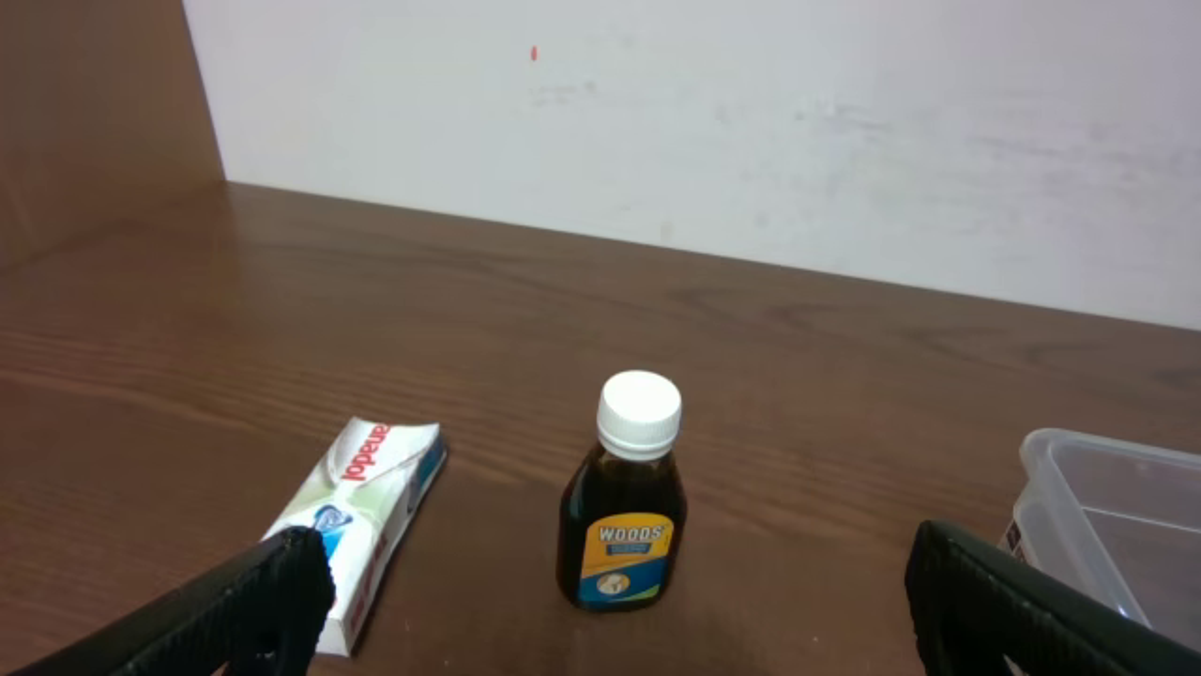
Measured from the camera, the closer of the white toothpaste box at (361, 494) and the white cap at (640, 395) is the white cap.
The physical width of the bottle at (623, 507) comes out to 4.8 cm.
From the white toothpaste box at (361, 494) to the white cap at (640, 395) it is 14.2 cm.
